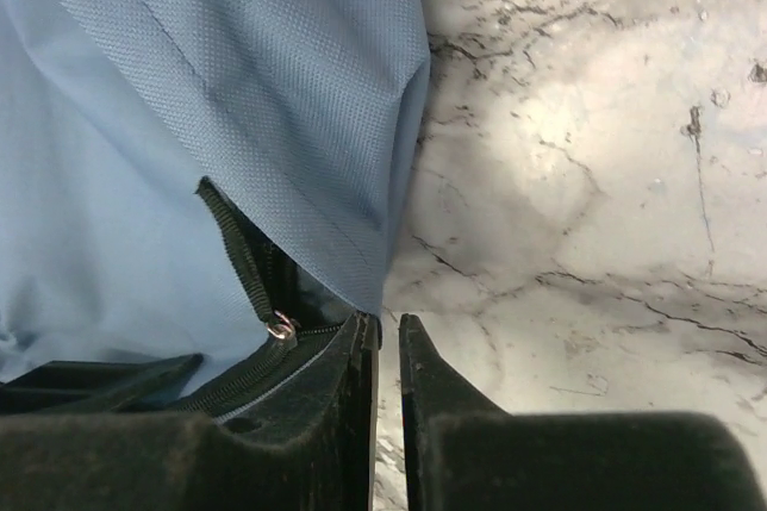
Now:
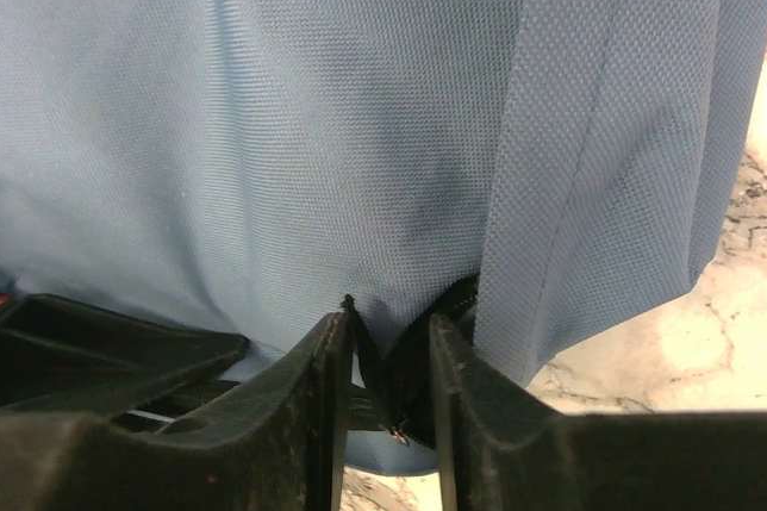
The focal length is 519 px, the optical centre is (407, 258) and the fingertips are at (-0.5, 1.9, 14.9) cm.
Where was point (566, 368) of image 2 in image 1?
[482, 272]
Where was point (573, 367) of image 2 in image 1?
[487, 268]
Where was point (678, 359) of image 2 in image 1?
[554, 210]
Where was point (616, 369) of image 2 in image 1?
[517, 250]
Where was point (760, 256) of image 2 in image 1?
[548, 69]
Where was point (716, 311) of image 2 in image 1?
[551, 144]
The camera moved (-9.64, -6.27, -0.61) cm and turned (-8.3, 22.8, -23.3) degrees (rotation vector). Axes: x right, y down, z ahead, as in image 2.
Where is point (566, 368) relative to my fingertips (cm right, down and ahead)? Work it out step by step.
In image 1: (482, 272)
Lens distortion: small
With the camera's turn undone = (482, 272) rotated by (8.3, -22.8, 23.3) degrees = (281, 184)
Disparity in x = 281 − 566 = -285 px
Pixels from centre = 281 − 407 = -126 px
Depth = (focal length × move right − pixels from centre × move ahead) ÷ disparity = (519 × (-9.64) − (-126) × (-0.61)) ÷ (-285) = (-5003.16 − 76.86) ÷ (-285) = -5080.02 ÷ (-285) = 17.8 cm
Right of the camera = (x − centre x) × depth ÷ focal length = (566 − 407) × 17.8 ÷ 519 = 5.5 cm
Down from the camera = (y − centre y) × depth ÷ focal length = (368 − 258) × 17.8 ÷ 519 = 3.8 cm
Offset = (right, down, depth) − fingertips = (5.5, 3.8, 17.8) − (-0.5, 1.9, 14.9) = (6.0, 1.9, 2.9) cm
Would closing now pinch that exact spot? no
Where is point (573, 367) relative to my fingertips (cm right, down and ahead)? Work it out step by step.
In image 1: (487, 268)
Lens distortion: small
With the camera's turn undone = (487, 268) rotated by (8.3, -22.8, 23.3) degrees = (287, 182)
Disparity in x = 287 − 573 = -286 px
Pixels from centre = 287 − 407 = -120 px
Depth = (focal length × move right − pixels from centre × move ahead) ÷ disparity = (519 × (-9.64) − (-120) × (-0.61)) ÷ (-286) = (-5003.16 − 73.2) ÷ (-286) = -5076.36 ÷ (-286) = 17.7 cm
Right of the camera = (x − centre x) × depth ÷ focal length = (573 − 407) × 17.7 ÷ 519 = 5.7 cm
Down from the camera = (y − centre y) × depth ÷ focal length = (367 − 258) × 17.7 ÷ 519 = 3.7 cm
Offset = (right, down, depth) − fingertips = (5.7, 3.7, 17.7) − (-0.5, 1.9, 14.9) = (6.2, 1.8, 2.8) cm
Would closing now pinch that exact spot? no
